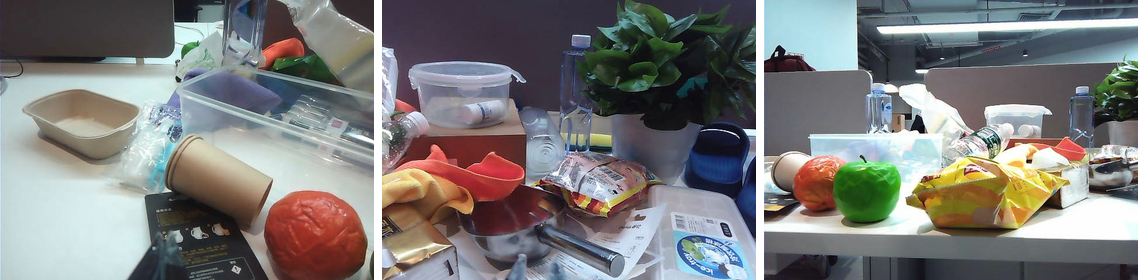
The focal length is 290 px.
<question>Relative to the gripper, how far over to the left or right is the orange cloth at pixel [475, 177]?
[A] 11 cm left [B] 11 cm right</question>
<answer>[A] 11 cm left</answer>
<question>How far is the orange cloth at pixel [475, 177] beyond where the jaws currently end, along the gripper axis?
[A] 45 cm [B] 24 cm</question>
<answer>[B] 24 cm</answer>
